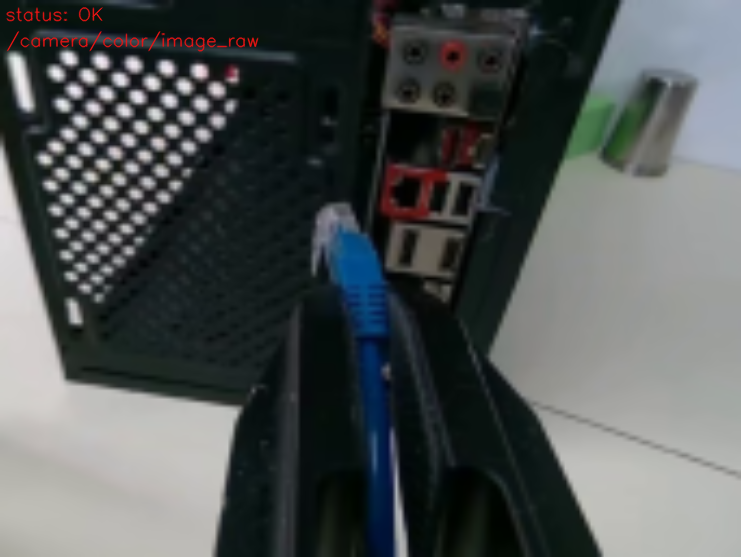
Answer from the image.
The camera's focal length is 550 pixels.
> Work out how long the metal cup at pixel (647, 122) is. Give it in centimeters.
9.3
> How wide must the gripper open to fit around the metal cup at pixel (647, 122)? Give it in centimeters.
4.9
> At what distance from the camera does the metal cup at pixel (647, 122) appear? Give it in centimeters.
47.6
